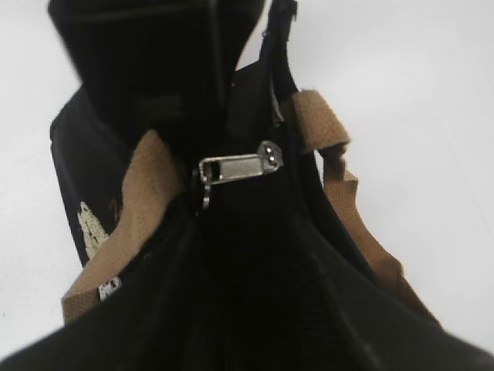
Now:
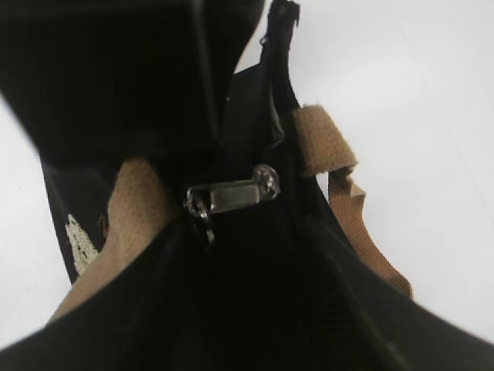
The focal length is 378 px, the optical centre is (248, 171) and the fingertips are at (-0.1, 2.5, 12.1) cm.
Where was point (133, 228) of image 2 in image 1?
[147, 201]
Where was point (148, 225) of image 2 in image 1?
[161, 195]
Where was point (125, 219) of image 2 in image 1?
[138, 194]
